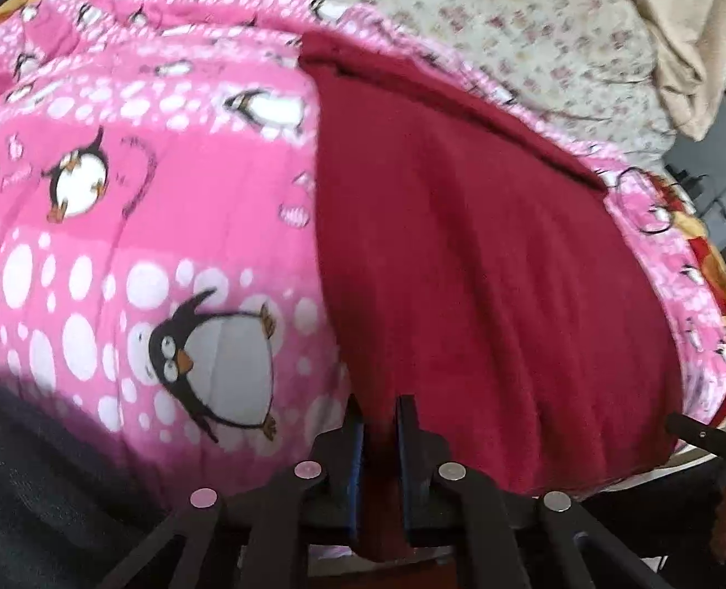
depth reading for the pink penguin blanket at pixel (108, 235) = 0.116 m.
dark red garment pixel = (485, 256)
